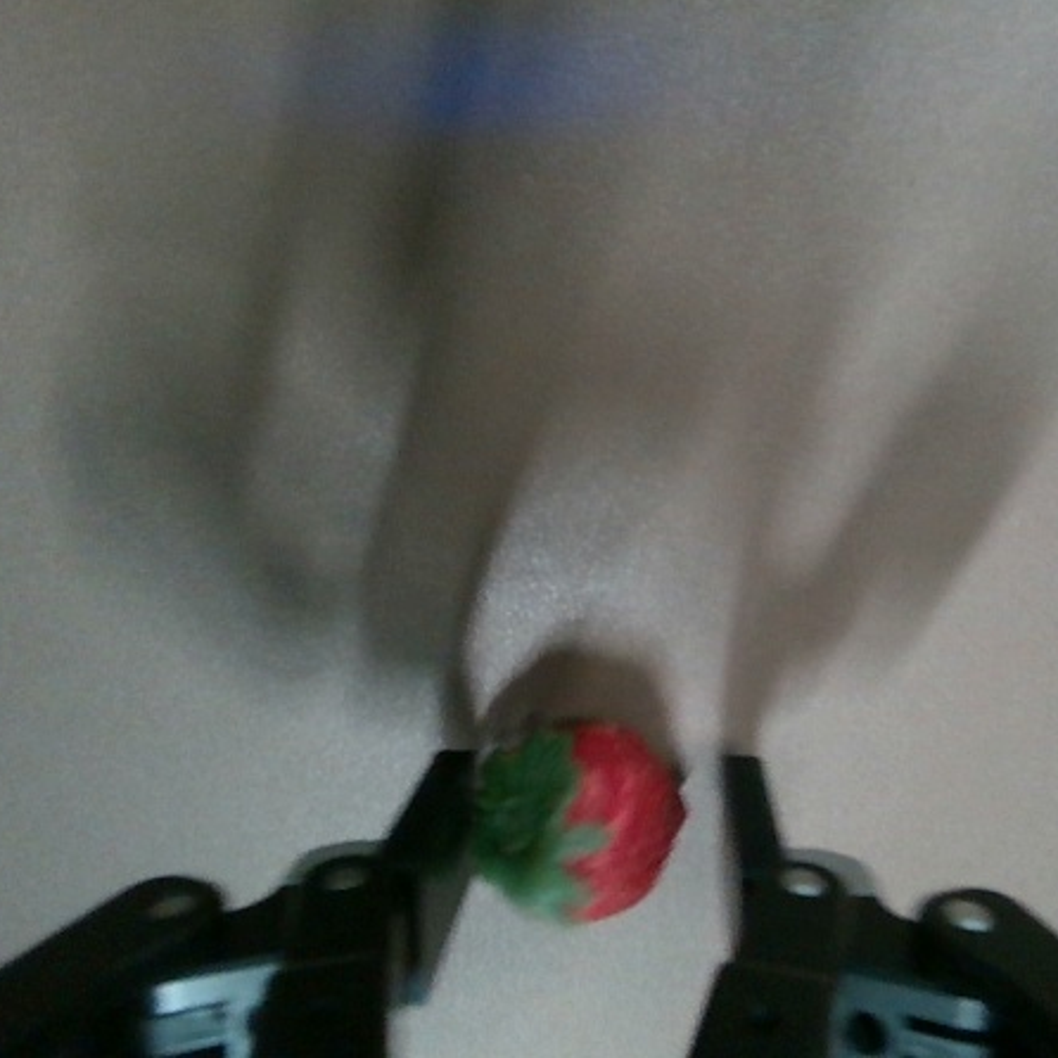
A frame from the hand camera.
Find the depth of the strawberry.
Around 13.7 centimeters.
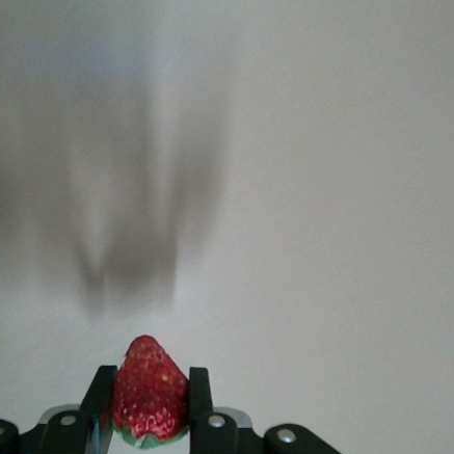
Find the depth of the red strawberry.
Around 13.3 centimeters.
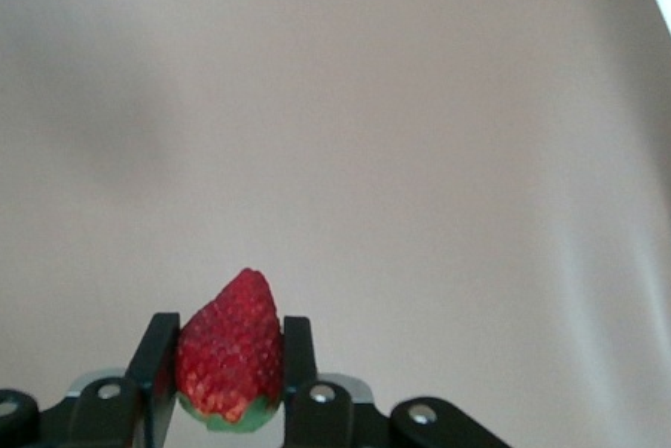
Find the depth of the strawberry.
Around 13.4 centimeters.
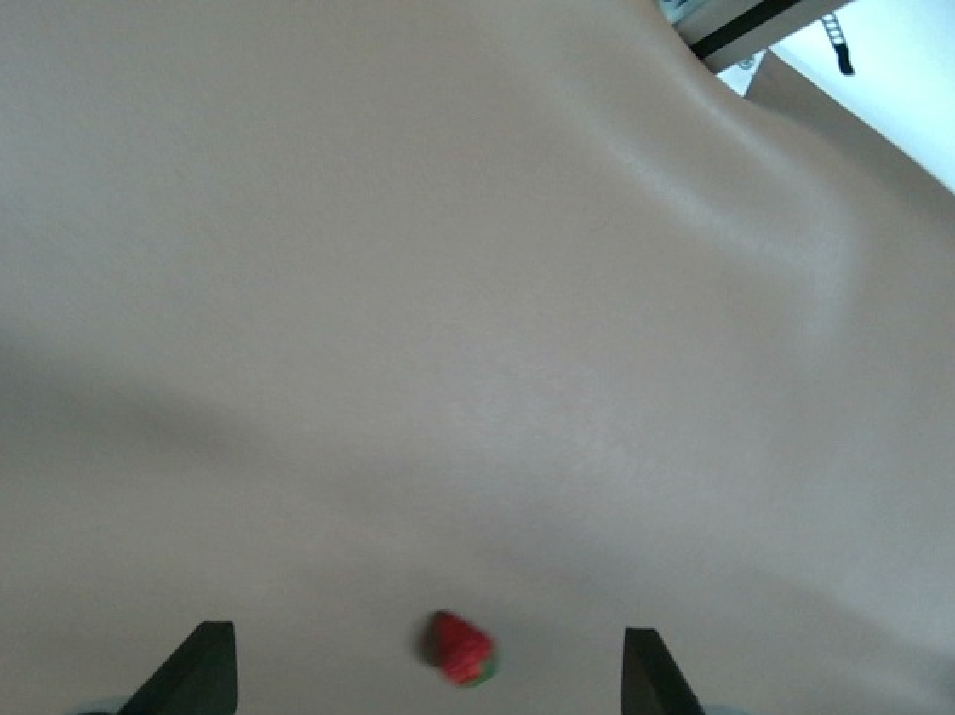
Find the depth of the strawberry.
Around 33.9 centimeters.
